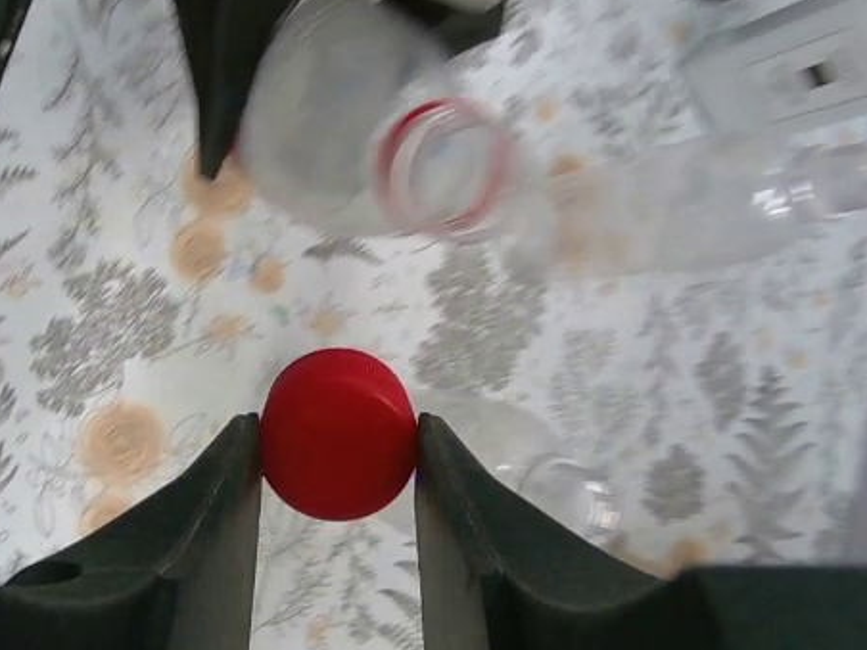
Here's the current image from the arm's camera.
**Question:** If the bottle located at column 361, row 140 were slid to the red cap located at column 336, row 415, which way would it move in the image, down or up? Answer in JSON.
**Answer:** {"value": "down"}

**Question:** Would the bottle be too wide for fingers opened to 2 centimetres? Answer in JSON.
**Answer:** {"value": true}

